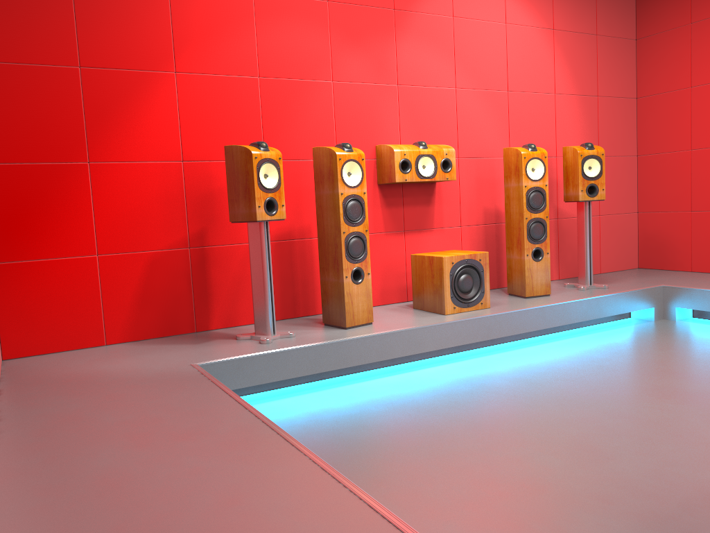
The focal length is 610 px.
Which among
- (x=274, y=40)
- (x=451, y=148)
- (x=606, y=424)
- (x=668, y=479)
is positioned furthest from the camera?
(x=451, y=148)

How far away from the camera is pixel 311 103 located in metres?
3.91

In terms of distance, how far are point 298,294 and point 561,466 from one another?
2.16 m

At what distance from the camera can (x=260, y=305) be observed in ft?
10.9

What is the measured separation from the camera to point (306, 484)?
5.08ft

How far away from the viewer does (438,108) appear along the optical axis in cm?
438

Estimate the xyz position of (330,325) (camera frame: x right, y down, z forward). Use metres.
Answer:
(-0.14, 0.34, 3.60)

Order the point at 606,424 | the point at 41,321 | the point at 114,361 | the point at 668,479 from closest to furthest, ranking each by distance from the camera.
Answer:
the point at 668,479 < the point at 606,424 < the point at 114,361 < the point at 41,321

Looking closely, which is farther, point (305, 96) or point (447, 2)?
point (447, 2)

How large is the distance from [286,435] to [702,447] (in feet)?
5.00

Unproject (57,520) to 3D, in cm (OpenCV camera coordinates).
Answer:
(-69, 59, 143)

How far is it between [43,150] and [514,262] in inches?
118

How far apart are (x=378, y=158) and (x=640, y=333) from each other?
2.10m

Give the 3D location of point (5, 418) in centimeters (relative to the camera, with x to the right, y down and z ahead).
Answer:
(-125, 55, 220)

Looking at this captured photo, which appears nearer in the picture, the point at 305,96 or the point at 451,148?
the point at 305,96

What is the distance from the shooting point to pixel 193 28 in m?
3.53

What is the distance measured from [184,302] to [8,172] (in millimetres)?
1125

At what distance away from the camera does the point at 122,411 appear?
2.21 meters

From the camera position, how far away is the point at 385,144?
13.3ft

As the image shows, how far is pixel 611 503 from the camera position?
1868mm

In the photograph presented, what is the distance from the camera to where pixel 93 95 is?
329 cm

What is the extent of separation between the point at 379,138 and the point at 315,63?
2.13ft

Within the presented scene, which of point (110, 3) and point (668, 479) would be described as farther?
point (110, 3)
